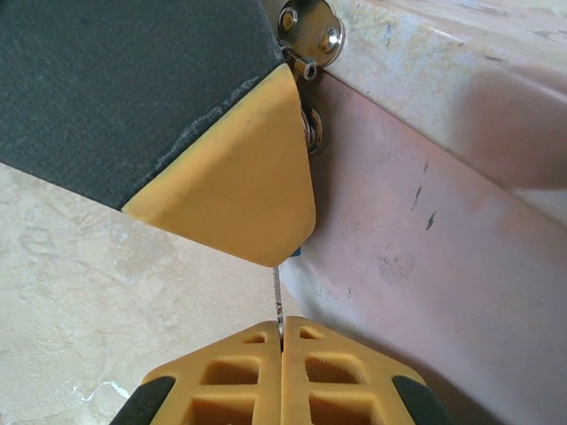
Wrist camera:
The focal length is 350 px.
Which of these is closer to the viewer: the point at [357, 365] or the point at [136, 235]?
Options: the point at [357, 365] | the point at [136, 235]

the point at [357, 365]

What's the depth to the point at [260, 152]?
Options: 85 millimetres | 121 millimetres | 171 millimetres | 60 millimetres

60 millimetres

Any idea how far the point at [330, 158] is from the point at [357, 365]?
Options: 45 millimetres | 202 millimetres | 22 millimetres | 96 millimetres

45 millimetres

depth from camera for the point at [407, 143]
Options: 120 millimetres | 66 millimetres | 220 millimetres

66 millimetres

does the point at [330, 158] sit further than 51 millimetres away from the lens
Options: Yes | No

Yes

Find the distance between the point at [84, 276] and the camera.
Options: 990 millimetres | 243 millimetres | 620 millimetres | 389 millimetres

243 millimetres

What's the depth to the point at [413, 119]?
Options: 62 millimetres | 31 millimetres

62 millimetres

